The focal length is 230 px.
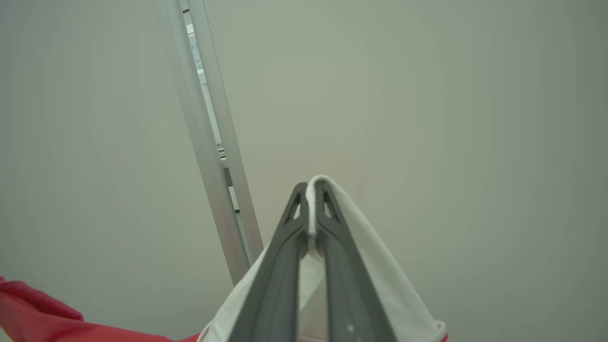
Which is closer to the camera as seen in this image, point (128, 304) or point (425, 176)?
point (425, 176)

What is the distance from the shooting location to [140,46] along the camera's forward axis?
428 millimetres

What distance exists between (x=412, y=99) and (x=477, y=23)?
0.151 metres

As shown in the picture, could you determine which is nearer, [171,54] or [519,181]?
[519,181]

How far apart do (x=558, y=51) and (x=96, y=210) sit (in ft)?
2.951

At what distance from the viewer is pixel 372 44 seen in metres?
0.379

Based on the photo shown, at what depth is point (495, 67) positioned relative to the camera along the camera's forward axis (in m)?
0.360

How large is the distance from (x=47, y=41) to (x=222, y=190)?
48.3 cm

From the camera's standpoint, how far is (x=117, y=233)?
490 mm

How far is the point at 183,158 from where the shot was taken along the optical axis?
447 mm

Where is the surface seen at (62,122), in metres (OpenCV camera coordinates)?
(-0.506, -0.102, 0.471)

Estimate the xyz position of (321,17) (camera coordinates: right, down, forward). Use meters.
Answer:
(0.029, -0.255, 0.384)

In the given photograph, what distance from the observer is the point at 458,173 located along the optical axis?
38.4cm

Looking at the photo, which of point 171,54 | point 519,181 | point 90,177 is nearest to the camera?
point 519,181

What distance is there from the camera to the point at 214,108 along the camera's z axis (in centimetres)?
42.4

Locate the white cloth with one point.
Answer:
(380, 266)

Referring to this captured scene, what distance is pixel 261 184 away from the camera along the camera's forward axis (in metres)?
0.431

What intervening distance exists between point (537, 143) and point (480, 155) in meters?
0.091
